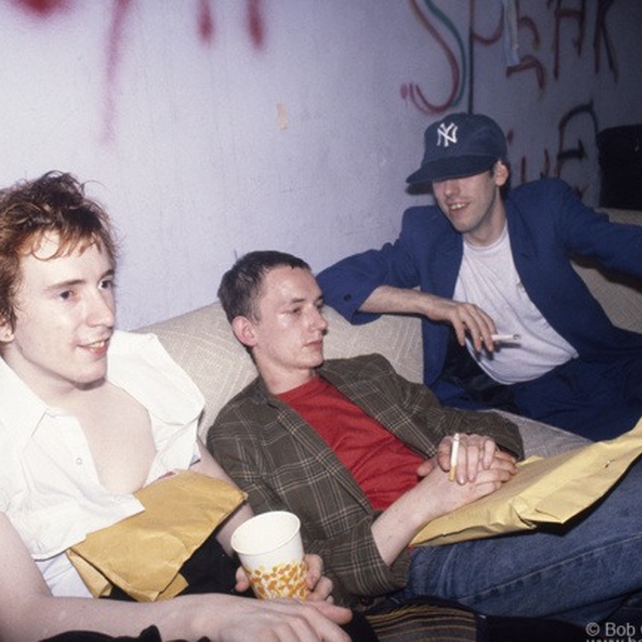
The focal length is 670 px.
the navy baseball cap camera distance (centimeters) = 146
